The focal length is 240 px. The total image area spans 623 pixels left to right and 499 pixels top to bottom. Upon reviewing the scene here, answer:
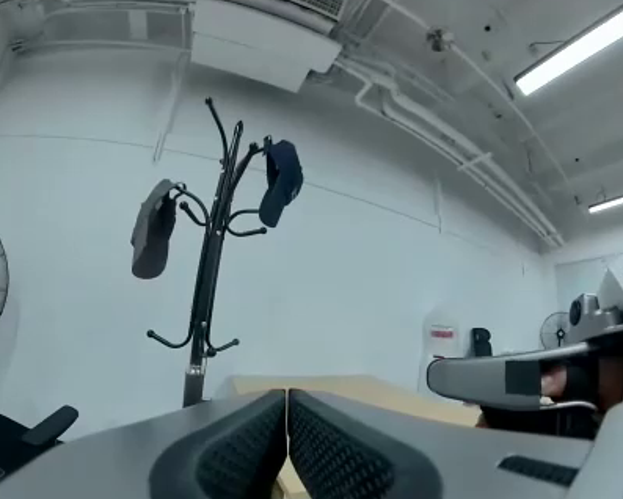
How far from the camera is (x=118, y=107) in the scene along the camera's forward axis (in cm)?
136.6

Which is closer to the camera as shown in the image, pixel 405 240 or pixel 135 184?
pixel 135 184

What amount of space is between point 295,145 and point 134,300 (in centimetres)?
168.2

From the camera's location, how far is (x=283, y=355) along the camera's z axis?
149.1 cm

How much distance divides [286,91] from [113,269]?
206.3 centimetres

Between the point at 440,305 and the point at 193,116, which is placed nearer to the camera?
the point at 193,116

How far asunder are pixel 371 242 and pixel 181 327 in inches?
62.79

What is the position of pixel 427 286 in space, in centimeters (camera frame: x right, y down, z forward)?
(114.0, 34.2, 221.1)

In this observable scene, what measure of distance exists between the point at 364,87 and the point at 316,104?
21.90 inches

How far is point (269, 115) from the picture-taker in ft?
6.241

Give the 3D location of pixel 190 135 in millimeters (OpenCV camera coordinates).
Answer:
(-877, -872, 1574)

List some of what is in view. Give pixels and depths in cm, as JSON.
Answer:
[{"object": "coat stand", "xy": [206, 270], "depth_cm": 60.7}]

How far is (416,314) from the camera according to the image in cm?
207.4

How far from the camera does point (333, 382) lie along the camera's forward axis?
148.2 centimetres

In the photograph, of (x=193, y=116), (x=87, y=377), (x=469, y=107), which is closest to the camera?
(x=87, y=377)

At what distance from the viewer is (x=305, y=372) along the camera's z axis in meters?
1.526

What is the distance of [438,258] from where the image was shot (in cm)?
237.1

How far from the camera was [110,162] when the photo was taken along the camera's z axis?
1.281 metres
